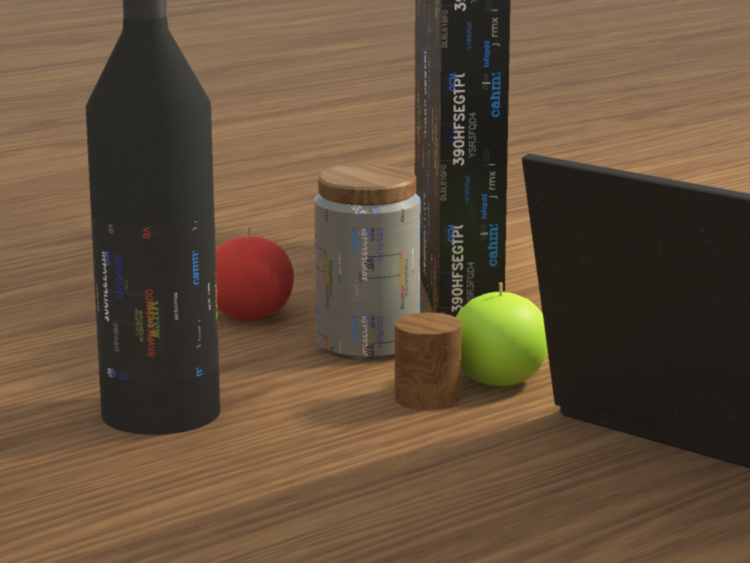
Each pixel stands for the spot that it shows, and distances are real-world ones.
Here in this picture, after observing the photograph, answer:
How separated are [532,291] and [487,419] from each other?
12.30 inches

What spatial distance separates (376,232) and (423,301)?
19.4cm

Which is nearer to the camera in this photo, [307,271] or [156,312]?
[156,312]

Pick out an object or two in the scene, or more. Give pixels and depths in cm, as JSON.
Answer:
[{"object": "jar", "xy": [365, 258], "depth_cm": 145.9}, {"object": "bottle", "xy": [153, 233], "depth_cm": 129.8}]

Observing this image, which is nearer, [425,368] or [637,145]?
[425,368]

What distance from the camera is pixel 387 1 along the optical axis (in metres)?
3.216

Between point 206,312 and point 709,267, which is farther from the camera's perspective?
point 206,312

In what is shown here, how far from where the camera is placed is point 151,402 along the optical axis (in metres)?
1.335

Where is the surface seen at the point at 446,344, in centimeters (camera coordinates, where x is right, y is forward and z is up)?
(5.3, 137.6, -4.7)

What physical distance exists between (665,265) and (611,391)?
128 millimetres

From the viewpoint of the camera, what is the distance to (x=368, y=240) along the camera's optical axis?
4.771 ft

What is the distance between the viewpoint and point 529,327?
1.403 metres

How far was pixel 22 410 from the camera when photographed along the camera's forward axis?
1.390 meters

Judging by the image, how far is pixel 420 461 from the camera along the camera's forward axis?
129.6cm

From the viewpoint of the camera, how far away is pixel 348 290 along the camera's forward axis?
1.469 meters

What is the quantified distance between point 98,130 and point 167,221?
78mm

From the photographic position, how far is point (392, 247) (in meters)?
1.461

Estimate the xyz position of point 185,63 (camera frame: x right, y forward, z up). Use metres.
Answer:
(-0.132, 1.300, 0.152)
